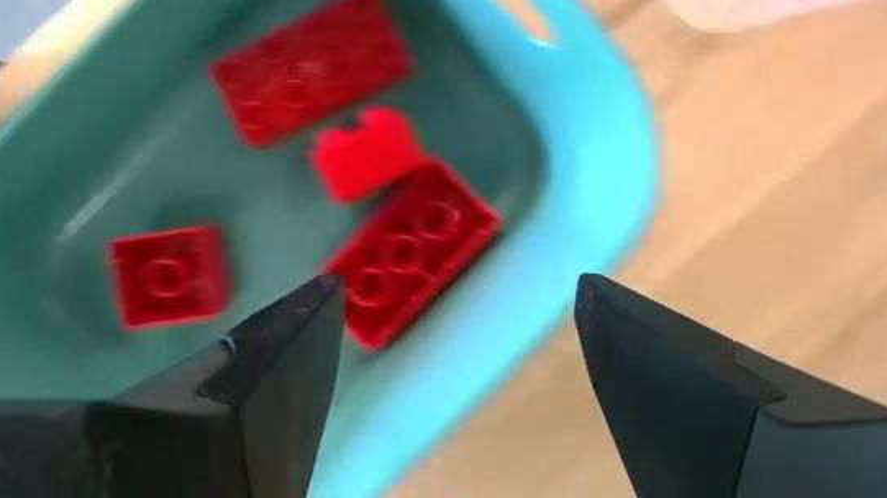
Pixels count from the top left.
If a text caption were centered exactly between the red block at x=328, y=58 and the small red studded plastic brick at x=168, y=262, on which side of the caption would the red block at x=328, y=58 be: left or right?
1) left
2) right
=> 2
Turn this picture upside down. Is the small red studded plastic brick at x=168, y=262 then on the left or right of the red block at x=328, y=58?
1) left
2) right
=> 2
